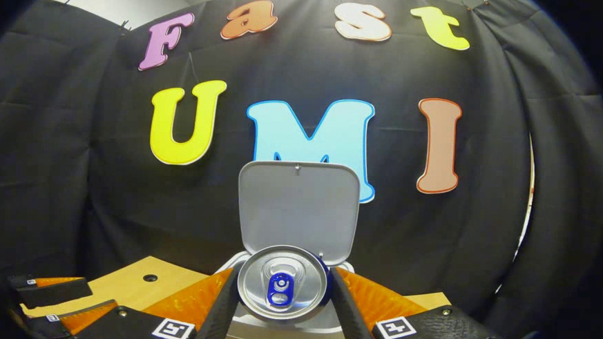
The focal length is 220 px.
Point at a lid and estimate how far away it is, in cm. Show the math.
Position in the image: (298, 195)
Edges: (240, 208), (356, 216)
Size in the image = √((356 - 240)² + (216 - 208)²) = 116 px
Actual size ≈ 19.0 cm
Distance = focal length · actual size / size in the image = 220 · 19.0 / 116 = 36.0 cm
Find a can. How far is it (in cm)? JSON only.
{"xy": [282, 275], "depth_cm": 12.3}
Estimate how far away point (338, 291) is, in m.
0.12
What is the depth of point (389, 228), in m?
0.54
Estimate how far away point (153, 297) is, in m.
0.49
